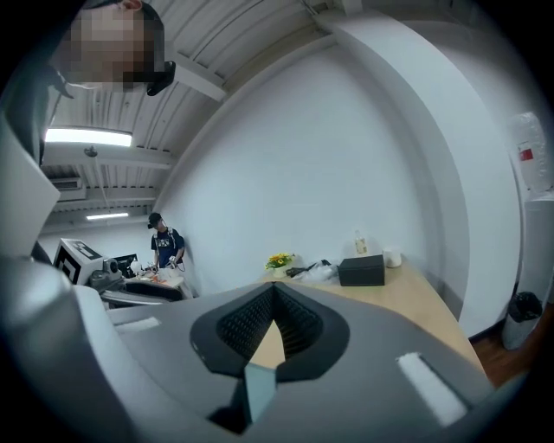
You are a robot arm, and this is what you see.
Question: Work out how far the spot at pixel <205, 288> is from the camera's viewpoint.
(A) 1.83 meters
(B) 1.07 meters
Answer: A

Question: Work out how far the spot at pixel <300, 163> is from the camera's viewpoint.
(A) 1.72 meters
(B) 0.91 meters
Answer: B

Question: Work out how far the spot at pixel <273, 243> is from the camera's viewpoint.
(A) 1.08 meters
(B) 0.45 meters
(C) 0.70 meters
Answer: A

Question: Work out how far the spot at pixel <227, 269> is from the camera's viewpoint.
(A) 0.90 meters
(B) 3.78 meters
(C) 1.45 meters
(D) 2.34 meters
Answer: C

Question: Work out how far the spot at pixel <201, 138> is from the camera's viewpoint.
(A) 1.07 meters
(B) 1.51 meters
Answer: B

